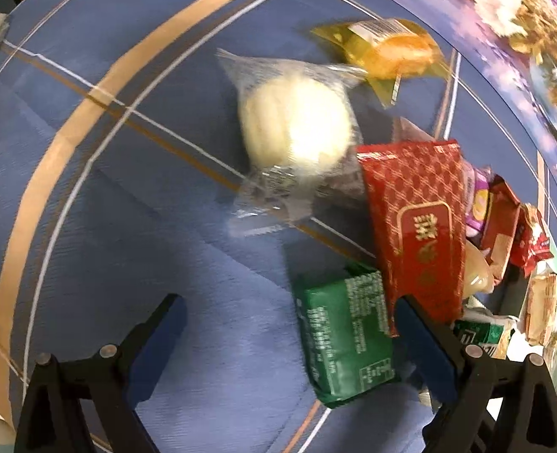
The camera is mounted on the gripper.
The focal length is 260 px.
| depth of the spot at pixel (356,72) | 129 mm |
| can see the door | no |
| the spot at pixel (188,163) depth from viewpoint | 137 mm |
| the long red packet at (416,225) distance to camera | 121 mm |
